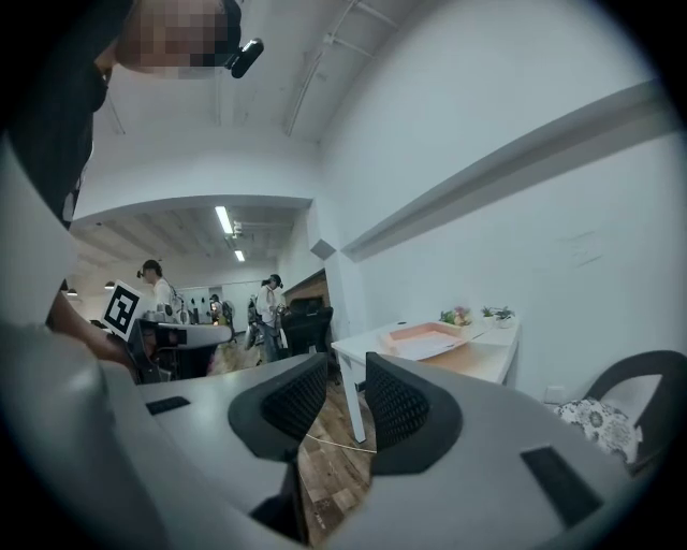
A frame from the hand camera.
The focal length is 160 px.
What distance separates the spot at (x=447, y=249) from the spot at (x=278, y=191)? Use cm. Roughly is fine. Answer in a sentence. A straight line from the spot at (x=447, y=249) to the spot at (x=278, y=191) would be 167 centimeters long.
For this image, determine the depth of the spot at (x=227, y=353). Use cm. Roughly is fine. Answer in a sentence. The distance from the camera to the spot at (x=227, y=353) is 325 centimeters.
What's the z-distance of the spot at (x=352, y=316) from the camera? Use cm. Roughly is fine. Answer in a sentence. Relative to the camera, the spot at (x=352, y=316) sits at a depth of 158 centimeters.
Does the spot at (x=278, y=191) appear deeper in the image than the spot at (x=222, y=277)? nope
